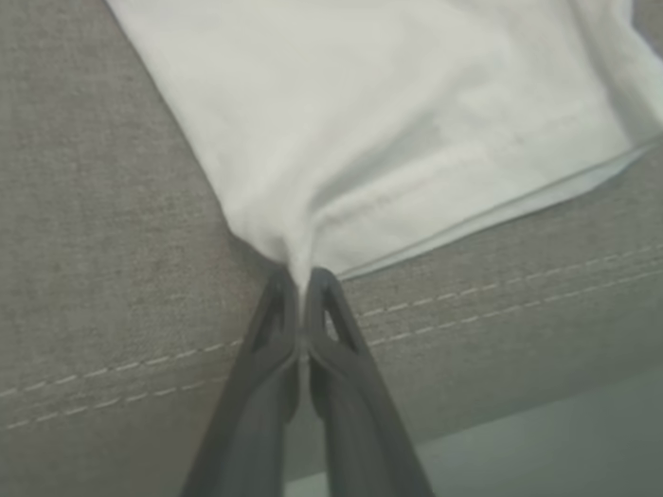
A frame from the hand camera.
i need the depth for the surface at 631,179
Tell me briefly. -> About 131mm from the camera.
How far apart are the surface at 257,276 and the surface at 631,179 in real space, point to point? Tell me briefly. -> It comes to 107mm.
Does the surface at 614,123 appear closer to the camera than the surface at 253,212 in this picture? (yes/no) -> No
Quick check: how far is the surface at 614,123 from the surface at 475,297? Tell me briefly. -> Approximately 58mm.
What is the Euclidean distance between the surface at 253,212 and the surface at 194,56? Tell me briefly. -> I'd say 36mm.
